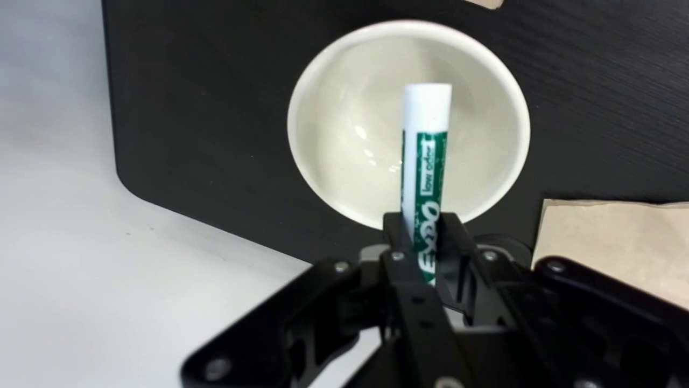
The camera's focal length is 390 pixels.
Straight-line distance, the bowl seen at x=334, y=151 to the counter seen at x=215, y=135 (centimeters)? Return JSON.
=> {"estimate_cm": 11.6}
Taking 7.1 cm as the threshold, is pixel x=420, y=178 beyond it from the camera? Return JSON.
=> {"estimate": true}
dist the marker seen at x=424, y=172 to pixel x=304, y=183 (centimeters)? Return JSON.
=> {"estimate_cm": 18.0}
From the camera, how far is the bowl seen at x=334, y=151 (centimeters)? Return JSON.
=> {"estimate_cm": 24.1}
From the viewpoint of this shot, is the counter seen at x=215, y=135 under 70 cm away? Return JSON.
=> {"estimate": true}
